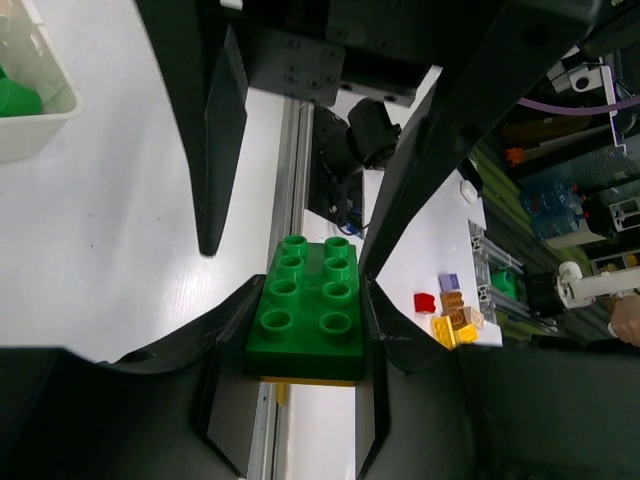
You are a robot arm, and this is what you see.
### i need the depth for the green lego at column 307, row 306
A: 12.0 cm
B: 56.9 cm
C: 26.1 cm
A

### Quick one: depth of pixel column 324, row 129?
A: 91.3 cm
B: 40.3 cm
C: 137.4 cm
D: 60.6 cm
D

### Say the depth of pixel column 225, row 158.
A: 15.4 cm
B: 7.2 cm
A

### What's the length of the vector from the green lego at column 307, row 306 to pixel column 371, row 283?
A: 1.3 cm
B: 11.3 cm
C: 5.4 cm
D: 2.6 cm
D

